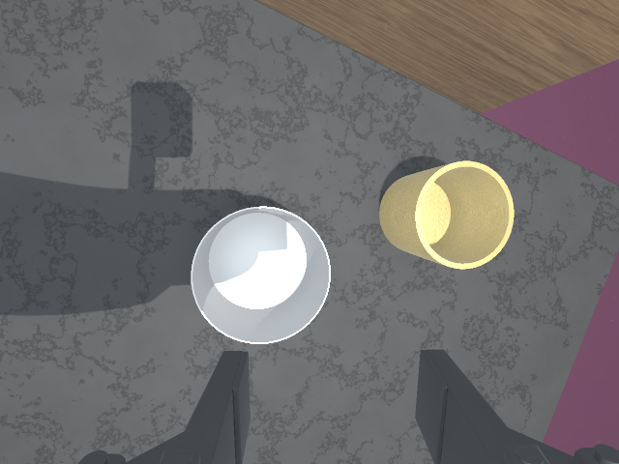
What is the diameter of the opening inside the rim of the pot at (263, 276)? 116 millimetres
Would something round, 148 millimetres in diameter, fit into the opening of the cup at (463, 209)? No
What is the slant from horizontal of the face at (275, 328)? 88°
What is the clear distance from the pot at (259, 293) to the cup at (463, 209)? 82 millimetres
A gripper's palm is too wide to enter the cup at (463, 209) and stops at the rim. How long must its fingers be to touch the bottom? 95 millimetres
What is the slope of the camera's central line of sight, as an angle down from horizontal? 79°
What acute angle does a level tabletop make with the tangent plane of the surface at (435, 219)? 0°
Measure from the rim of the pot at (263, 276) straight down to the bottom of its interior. 89 millimetres
